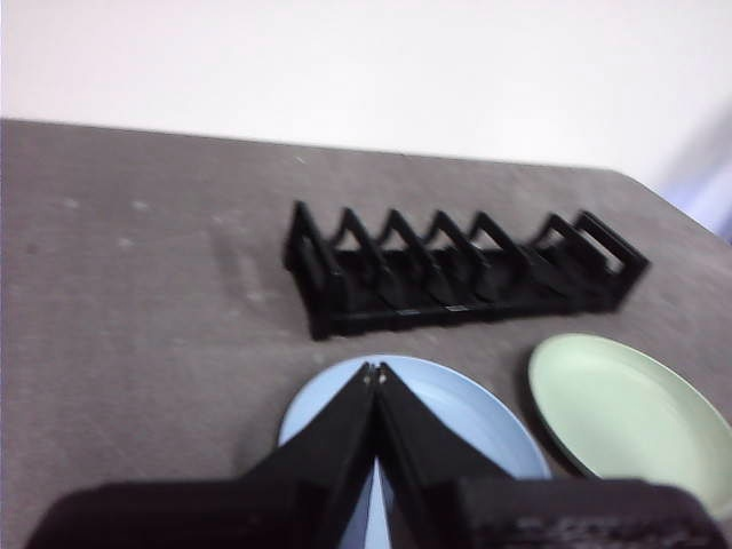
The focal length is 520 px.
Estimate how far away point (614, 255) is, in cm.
63.2
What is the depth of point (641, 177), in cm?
113.8
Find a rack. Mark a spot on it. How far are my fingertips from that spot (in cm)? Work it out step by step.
Where the fingertips would meet: pixel (374, 380), depth: about 13.3 cm
Rack: pixel (459, 272), depth: about 58.0 cm
Ahead = object depth - fingertip depth = 58.0 - 13.3 = 44.7 cm
Right of the fingertips: about 9.5 cm
Down from the fingertips: about -3.0 cm
Total distance = sqrt(ahead^2 + right^2 + down^2) = sqrt(44.7^2 + 9.5^2 + (-3.0)^2) = 45.8 cm
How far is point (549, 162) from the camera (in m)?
1.00
